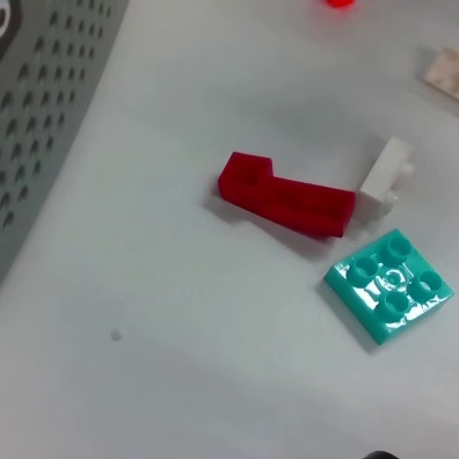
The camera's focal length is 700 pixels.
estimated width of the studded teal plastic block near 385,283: 3 cm
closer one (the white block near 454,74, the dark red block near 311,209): The dark red block
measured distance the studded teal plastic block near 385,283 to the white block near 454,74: 11 cm
